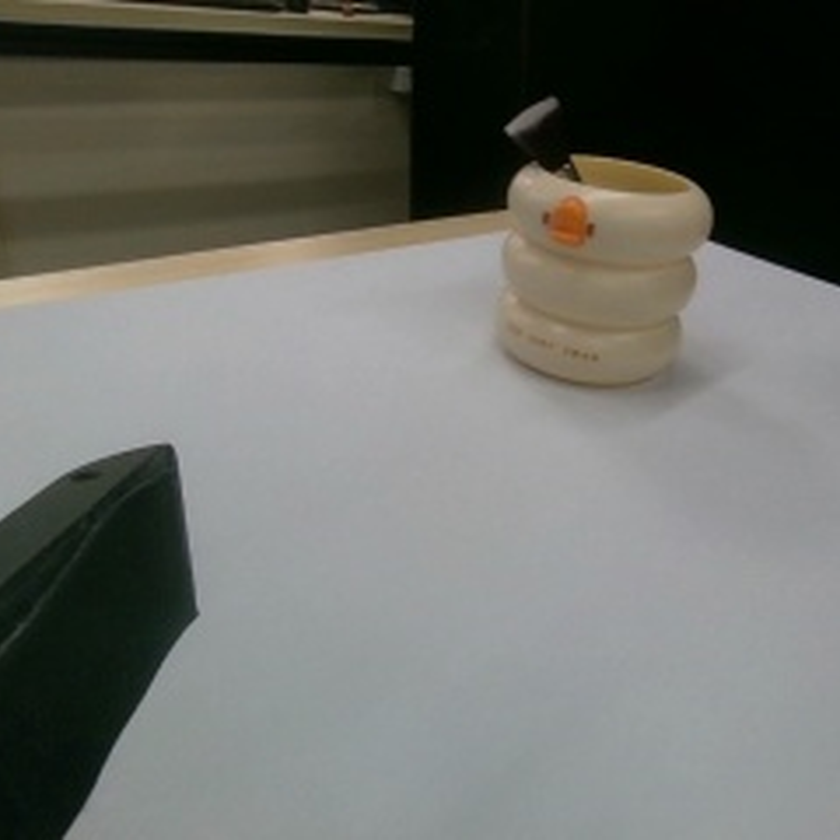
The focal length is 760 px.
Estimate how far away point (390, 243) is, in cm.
62.1
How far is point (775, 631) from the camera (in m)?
0.252
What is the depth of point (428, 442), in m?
0.332
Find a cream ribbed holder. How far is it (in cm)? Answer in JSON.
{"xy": [607, 236], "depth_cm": 34.8}
